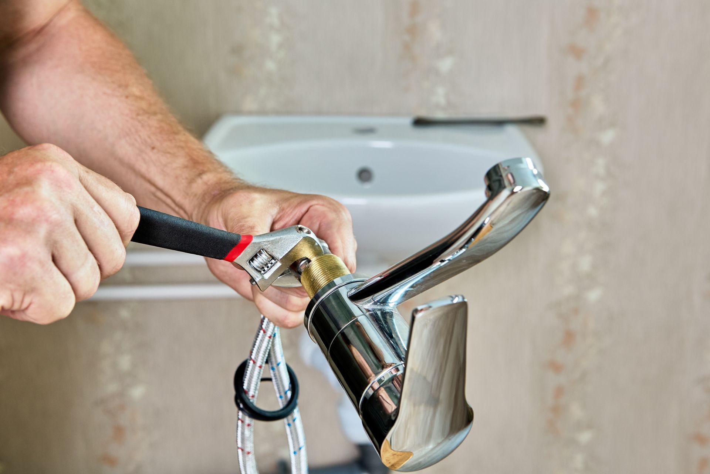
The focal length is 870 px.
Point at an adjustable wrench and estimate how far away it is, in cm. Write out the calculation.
Pixel: (233, 246)
Endpoints: (137, 229), (326, 251)
Size in the image = sqrt((326 - 137)^2 + (251 - 229)^2) = 190 px
Actual size ≈ 13.4 cm
Depth = focal length * actual size / size in the image = 870 * 13.4 / 190 = 61.4 cm
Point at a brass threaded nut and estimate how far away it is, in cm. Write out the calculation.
Pixel: (322, 272)
Endpoints: (303, 286), (341, 260)
Size in the image = sqrt((341 - 303)^2 + (286 - 260)^2) = 46 px
Actual size ≈ 3.1 cm
Depth = focal length * actual size / size in the image = 870 * 3.1 / 46 = 58.6 cm
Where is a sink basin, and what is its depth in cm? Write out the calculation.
Pixel: (372, 171)
Endpoints: (207, 146), (537, 160)
Size in the image = sqrt((537 - 207)^2 + (160 - 146)^2) = 330 px
Actual size ≈ 52.4 cm
Depth = focal length * actual size / size in the image = 870 * 52.4 / 330 = 138.1 cm
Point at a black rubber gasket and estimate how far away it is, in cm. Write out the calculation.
Pixel: (256, 409)
Endpoints: (234, 389), (297, 406)
Size in the image = sqrt((297 - 234)^2 + (406 - 389)^2) = 65 px
Actual size ≈ 4.9 cm
Depth = focal length * actual size / size in the image = 870 * 4.9 / 65 = 65.6 cm
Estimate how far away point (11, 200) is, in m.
0.510
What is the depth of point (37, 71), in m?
0.923
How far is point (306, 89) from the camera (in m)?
1.494
